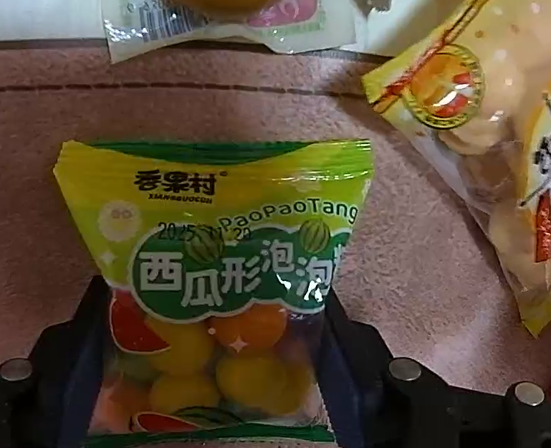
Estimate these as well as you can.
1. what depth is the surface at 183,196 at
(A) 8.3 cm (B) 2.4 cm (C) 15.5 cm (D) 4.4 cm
(A) 8.3 cm
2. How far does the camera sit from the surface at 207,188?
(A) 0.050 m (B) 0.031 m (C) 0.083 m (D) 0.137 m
(C) 0.083 m
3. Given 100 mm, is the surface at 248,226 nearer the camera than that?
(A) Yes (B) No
(A) Yes
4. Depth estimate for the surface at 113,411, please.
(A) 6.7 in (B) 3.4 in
(B) 3.4 in
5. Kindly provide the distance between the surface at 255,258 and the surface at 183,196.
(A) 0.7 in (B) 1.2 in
(A) 0.7 in
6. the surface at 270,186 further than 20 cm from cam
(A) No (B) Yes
(A) No
